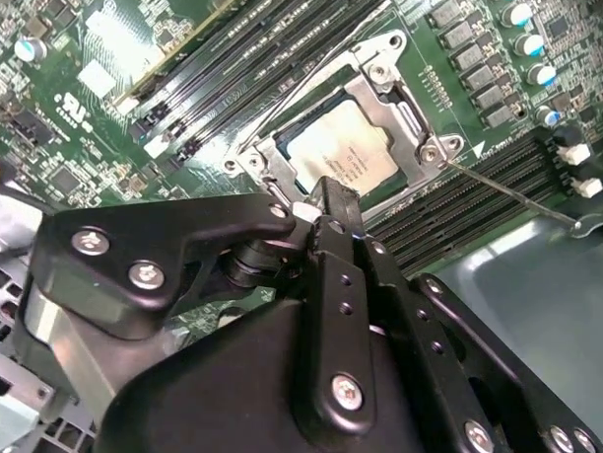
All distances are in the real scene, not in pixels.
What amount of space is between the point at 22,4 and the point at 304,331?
0.184 m

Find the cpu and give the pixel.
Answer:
(343, 148)

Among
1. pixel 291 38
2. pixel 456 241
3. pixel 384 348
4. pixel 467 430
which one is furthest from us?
pixel 456 241

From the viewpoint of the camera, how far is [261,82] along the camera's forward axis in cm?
17.5

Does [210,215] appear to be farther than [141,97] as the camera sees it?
No

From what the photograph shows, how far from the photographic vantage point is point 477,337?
103 mm

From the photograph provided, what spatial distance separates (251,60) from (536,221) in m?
0.170

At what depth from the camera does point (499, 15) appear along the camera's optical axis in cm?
16.2

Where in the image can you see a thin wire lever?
[508,192]

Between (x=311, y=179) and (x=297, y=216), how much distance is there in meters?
0.068

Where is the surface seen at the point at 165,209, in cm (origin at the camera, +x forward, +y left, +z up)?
(8.9, 3.1, 0.4)

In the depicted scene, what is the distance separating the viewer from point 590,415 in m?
0.138

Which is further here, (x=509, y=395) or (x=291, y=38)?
(x=291, y=38)

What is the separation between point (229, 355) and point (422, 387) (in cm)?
3.8

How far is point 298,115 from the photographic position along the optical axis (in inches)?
7.07

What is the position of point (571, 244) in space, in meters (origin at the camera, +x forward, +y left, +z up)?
(0.190, -0.134, -0.009)

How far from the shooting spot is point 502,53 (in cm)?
17.0

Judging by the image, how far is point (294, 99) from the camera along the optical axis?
178 millimetres

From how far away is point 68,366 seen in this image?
0.069m
